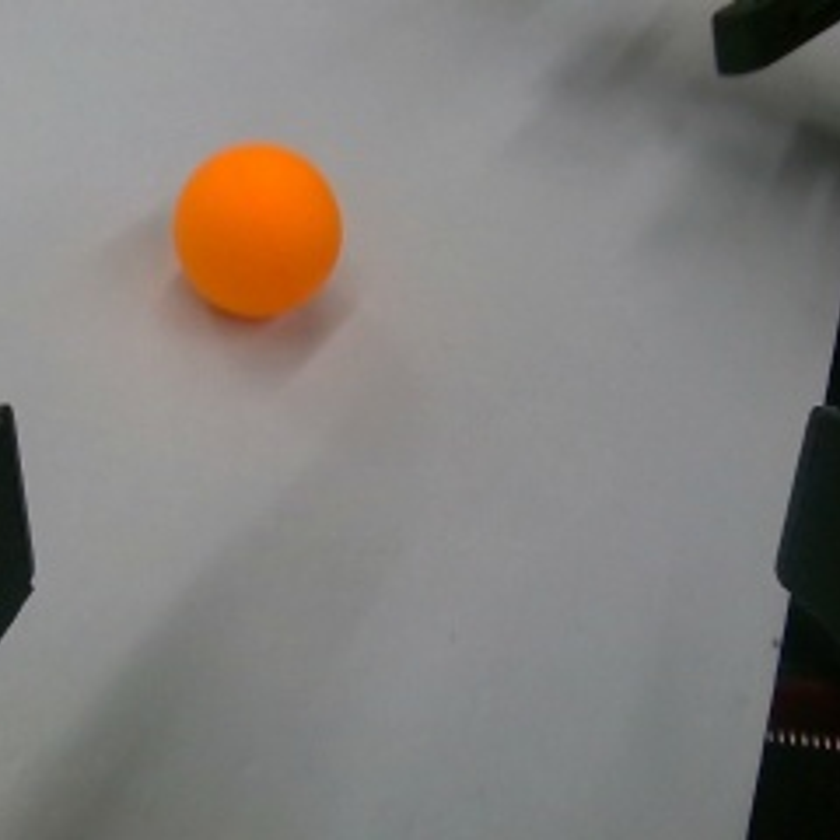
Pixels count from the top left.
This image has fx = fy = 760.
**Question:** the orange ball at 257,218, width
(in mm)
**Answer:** Around 38 millimeters, I'd say.

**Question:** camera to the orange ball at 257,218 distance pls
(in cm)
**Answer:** Maybe 16.7 centimeters.

